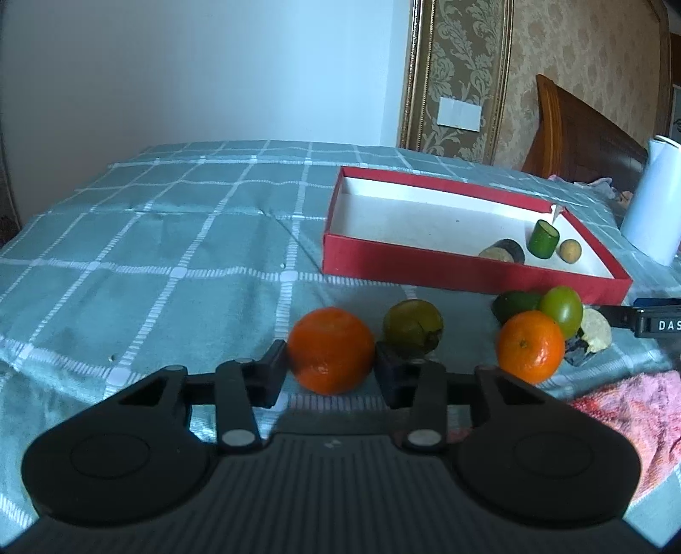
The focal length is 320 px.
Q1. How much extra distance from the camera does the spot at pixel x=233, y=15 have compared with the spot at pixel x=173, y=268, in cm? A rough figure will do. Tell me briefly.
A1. Looks like 39 cm.

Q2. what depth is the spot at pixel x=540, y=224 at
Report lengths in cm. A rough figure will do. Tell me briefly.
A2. Approximately 29 cm.

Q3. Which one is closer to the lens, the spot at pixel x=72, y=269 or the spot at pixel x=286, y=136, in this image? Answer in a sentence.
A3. It looks like the spot at pixel x=72, y=269 is nearer.

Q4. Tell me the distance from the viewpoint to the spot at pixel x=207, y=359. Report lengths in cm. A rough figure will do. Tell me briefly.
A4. 16 cm.

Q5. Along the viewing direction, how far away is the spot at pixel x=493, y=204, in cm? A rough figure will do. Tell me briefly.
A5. Estimated at 38 cm.

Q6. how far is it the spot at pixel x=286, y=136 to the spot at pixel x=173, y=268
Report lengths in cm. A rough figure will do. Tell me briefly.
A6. roughly 73 cm

